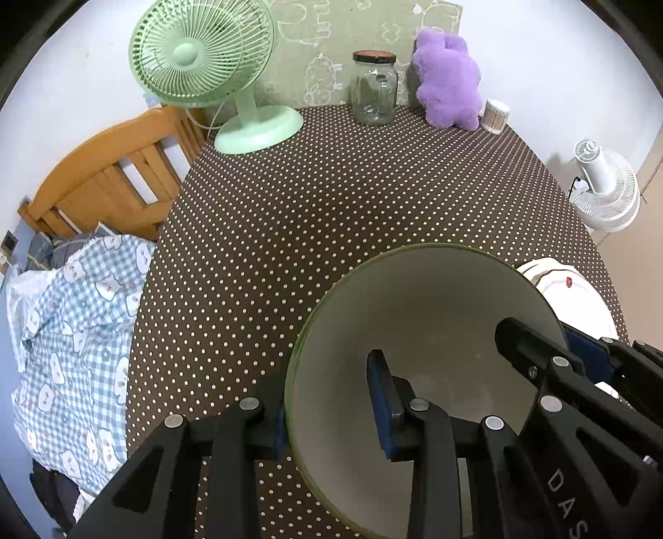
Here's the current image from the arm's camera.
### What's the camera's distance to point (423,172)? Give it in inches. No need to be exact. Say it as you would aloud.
thirteen inches

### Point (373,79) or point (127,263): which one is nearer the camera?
point (373,79)

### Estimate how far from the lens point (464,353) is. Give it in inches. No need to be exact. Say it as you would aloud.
five inches

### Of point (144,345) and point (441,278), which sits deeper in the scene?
point (144,345)

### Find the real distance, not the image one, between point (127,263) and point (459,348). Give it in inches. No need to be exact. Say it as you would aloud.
thirty-two inches

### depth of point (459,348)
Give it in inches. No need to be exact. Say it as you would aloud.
five inches

